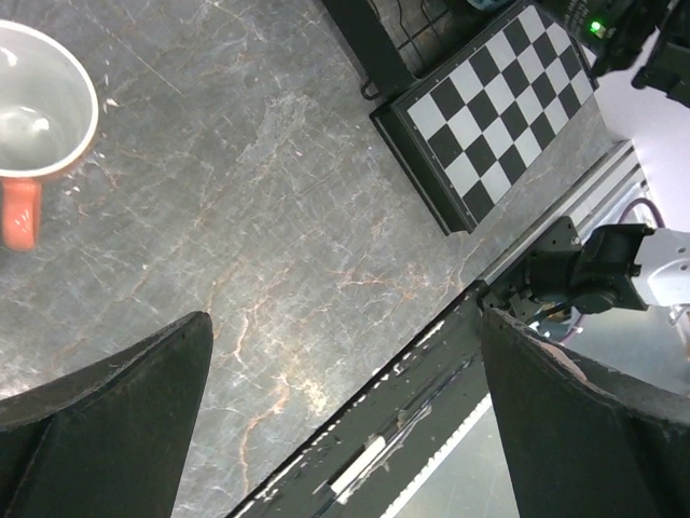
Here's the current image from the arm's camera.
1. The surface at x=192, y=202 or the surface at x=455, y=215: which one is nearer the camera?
the surface at x=192, y=202
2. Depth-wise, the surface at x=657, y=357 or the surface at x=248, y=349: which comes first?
the surface at x=248, y=349
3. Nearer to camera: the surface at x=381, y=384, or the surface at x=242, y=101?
the surface at x=242, y=101
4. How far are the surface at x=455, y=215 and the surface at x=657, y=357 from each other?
49.4 cm
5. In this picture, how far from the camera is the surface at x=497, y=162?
51.2 cm
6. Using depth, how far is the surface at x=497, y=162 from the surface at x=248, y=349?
33.0 cm
